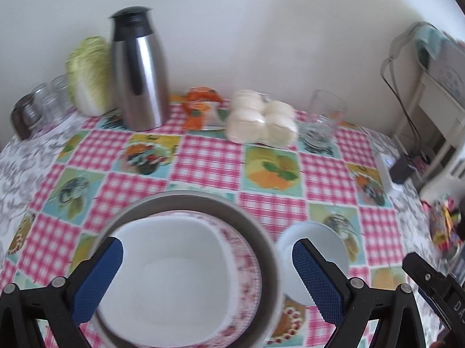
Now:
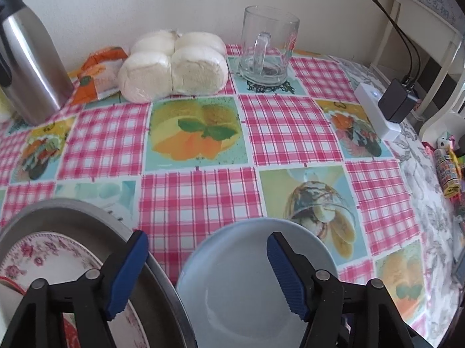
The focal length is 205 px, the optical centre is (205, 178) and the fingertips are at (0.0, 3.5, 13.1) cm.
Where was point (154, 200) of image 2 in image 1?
[247, 208]
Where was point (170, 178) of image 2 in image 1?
[258, 197]
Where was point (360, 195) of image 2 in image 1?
[365, 228]
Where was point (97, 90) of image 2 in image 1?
[204, 123]
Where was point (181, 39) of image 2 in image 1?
[270, 105]
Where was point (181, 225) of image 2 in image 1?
[263, 225]
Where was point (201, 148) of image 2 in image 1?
[276, 183]
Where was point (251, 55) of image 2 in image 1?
[312, 126]
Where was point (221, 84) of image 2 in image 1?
[290, 143]
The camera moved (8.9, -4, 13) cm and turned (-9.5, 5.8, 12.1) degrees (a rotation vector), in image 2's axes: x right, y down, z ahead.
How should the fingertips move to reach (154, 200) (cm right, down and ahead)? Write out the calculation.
Same point in image 1: (247, 208)
Lens distortion: small
Corrected for the turn = (247, 208) rotated by (9.5, -5.8, -12.1) degrees = (227, 167)
Parallax in x = 227 - 154 = 73 px
Pixels from centre = 227 - 205 = 22 px
Depth = (focal length * move right - pixels from centre * move ahead) / parallax = (205 * 8.9 - 22 * 13) / 73 = (1824.5 - 286) / 73 = 1538.5 / 73 = 21.1 cm
Right of the camera ≈ -5.4 cm
Down from the camera ≈ 2.4 cm
From the fingertips = (right, down, depth) - fingertips = (-5.4, 2.4, 21.1) - (0.0, 3.5, 13.1) = (-5.4, -1.1, 8.0) cm
Is that point where the fingertips would close? no
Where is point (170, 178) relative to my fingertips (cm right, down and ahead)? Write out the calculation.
Same point in image 1: (258, 197)
Lens distortion: small
Corrected for the turn = (258, 197) rotated by (9.5, -5.8, -12.1) degrees = (236, 154)
Parallax in x = 236 - 170 = 66 px
Pixels from centre = 236 - 205 = 31 px
Depth = (focal length * move right - pixels from centre * move ahead) / parallax = (205 * 8.9 - 31 * 13) / 66 = (1824.5 - 403) / 66 = 1421.5 / 66 = 21.5 cm
Right of the camera = (x - centre x) * depth / focal length = (170 - 205) * 21.5 / 205 = -3.7 cm
Down from the camera = (y - centre y) * depth / focal length = (178 - 178) * 21.5 / 205 = 0.0 cm
From the fingertips = (right, down, depth) - fingertips = (-3.7, 0.0, 21.5) - (0.0, 3.5, 13.1) = (-3.7, -3.5, 8.4) cm
Is that point where the fingertips would close? no
